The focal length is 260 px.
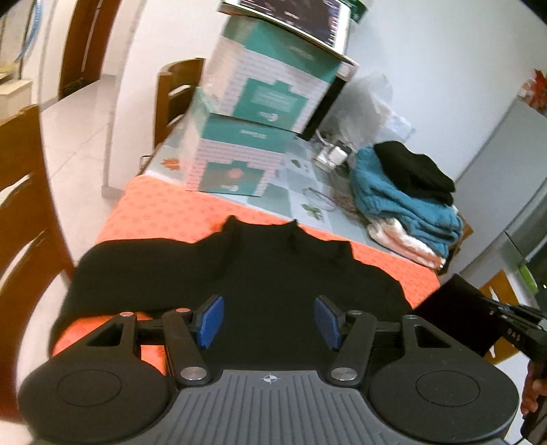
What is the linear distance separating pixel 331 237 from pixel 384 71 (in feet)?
2.906

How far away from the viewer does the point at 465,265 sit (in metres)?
1.131

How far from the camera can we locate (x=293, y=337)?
31.5 cm

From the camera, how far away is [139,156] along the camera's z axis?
3.677ft

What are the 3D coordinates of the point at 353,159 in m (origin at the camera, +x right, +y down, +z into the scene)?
(0.268, -0.256, 0.775)

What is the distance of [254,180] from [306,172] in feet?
0.893

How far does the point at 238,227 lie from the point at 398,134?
651 millimetres

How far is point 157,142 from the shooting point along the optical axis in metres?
0.590

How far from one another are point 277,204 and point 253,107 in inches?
8.74

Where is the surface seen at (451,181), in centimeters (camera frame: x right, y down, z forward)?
(47.4, -14.6, 53.7)

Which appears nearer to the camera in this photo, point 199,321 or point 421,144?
point 199,321

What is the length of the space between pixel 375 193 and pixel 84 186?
4.985 ft

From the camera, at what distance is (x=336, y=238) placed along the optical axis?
1.734ft

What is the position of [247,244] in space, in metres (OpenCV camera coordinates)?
(-0.035, 0.010, 0.384)

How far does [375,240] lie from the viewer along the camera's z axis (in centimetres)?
59.9

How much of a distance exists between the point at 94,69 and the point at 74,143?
5.697 ft

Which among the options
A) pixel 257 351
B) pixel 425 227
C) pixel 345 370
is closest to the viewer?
pixel 345 370

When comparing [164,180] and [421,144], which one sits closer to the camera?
[164,180]

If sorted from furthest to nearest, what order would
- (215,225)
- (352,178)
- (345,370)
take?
(352,178) → (215,225) → (345,370)

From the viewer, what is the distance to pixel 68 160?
126.7cm

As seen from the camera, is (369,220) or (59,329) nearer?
(59,329)

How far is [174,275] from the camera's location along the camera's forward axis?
0.287m

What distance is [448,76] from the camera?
838mm
